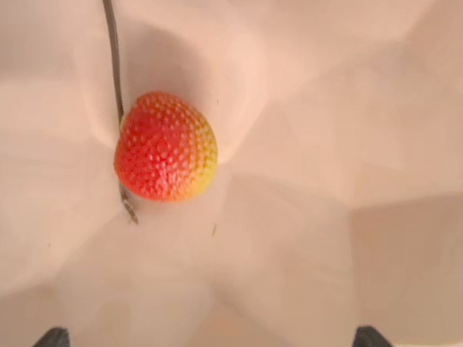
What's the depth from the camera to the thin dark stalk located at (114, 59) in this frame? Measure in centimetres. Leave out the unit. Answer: 14.9
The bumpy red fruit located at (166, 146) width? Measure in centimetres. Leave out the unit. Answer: 3.9
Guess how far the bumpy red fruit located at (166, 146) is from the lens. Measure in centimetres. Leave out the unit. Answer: 13.6
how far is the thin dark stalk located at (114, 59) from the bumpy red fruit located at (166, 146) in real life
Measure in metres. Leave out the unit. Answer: 0.043
